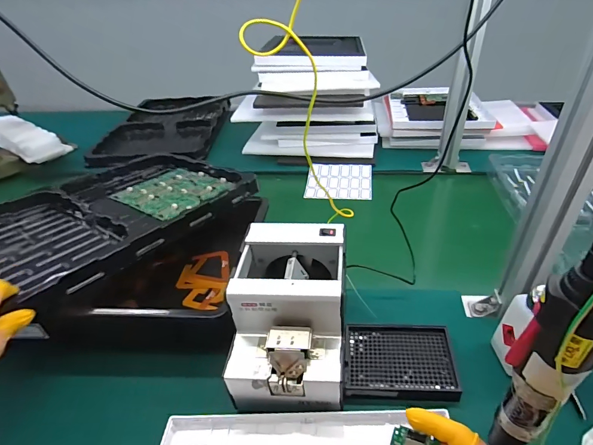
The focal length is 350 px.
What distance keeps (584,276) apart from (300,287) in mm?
255

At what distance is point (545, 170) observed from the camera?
35.7 cm

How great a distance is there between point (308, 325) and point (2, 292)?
1.056 feet

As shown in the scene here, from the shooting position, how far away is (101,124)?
112.9cm

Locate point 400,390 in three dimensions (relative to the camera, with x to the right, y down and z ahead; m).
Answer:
(0.124, 0.198, 0.402)

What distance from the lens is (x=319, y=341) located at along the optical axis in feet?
1.28

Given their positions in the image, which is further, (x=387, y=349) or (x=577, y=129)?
(x=387, y=349)

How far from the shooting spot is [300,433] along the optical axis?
15.09 inches

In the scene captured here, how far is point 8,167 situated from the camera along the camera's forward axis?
3.001 ft

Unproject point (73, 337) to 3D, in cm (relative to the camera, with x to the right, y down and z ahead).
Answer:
(-30.0, 15.6, 51.4)

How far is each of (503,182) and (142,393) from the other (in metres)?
0.77

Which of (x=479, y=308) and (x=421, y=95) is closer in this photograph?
(x=479, y=308)

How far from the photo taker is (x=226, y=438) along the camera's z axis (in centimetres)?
39.0

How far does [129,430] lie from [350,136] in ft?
2.30

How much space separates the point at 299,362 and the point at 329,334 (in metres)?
0.05

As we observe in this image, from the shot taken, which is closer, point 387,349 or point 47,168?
point 387,349

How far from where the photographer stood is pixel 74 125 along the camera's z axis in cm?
108.7

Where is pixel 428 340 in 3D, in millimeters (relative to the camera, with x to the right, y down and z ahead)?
(177, 157, 448)

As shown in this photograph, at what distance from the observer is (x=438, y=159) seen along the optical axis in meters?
0.80

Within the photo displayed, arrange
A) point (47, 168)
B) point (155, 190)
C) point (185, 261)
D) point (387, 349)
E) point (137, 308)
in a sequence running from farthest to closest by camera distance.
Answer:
point (47, 168) → point (155, 190) → point (185, 261) → point (137, 308) → point (387, 349)

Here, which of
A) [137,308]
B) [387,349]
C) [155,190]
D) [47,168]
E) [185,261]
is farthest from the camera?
[47,168]

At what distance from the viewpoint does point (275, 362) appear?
0.37m

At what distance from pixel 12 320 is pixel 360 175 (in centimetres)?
65.2
